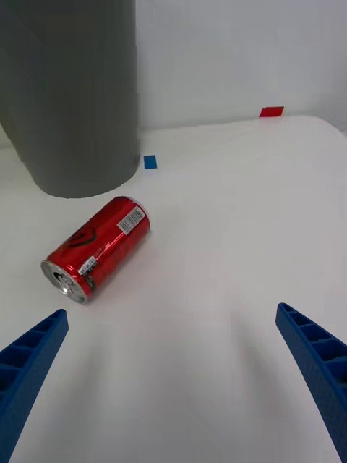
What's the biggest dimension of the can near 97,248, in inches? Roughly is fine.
It's about 4 inches long.

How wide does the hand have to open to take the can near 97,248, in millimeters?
Something like 49 millimeters.

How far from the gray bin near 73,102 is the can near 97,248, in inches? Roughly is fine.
Around 6 inches.

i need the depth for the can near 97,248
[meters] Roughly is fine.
0.25 meters or so.

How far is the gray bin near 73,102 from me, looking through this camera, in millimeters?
About 278 millimeters.

